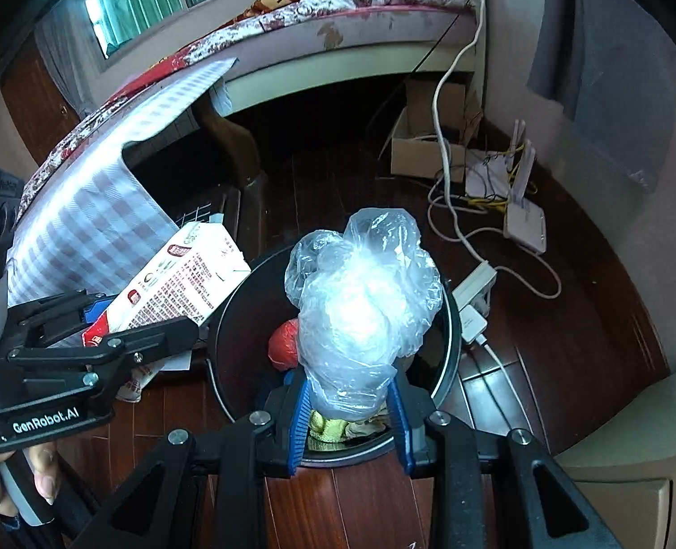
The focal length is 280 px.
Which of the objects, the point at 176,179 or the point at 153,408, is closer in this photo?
the point at 153,408

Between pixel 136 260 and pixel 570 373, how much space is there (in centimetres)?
66.3

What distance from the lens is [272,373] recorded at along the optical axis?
34.6cm

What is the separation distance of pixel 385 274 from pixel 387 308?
0.47 inches

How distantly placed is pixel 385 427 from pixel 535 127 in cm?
80.0

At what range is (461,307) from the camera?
1.345ft

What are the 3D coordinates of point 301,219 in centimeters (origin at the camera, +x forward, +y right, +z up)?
(69.4, -9.2, 14.1)

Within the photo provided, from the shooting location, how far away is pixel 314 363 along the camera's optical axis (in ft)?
0.307

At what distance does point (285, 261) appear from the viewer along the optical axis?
1.037 feet

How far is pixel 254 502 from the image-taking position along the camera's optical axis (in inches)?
1.67

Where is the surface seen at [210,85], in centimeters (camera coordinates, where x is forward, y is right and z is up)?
(32.8, -20.5, 30.5)

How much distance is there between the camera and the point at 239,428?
0.227 feet

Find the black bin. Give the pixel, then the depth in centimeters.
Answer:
(452, 345), 20.3 centimeters

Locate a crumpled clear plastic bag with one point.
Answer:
(362, 309)

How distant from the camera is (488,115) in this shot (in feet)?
2.352

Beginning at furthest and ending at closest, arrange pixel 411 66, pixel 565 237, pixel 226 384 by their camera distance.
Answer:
pixel 411 66
pixel 565 237
pixel 226 384

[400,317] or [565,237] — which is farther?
[565,237]

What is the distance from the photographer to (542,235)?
499mm

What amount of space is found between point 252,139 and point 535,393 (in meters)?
0.831
